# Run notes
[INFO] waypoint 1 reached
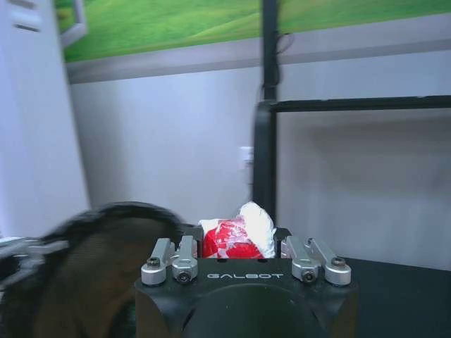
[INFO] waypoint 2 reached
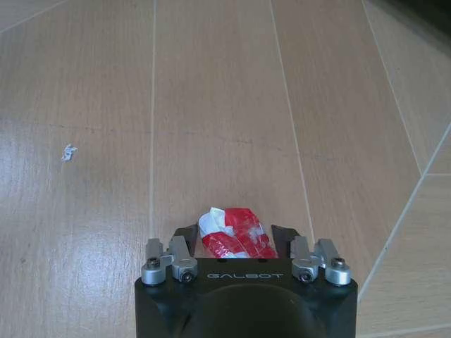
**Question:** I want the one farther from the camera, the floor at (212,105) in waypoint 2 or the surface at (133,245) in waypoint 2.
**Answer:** the floor at (212,105) in waypoint 2

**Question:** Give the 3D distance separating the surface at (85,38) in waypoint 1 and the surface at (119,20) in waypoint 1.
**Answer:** 18.1 cm

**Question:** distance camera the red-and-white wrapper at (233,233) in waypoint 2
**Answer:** 21.7 cm

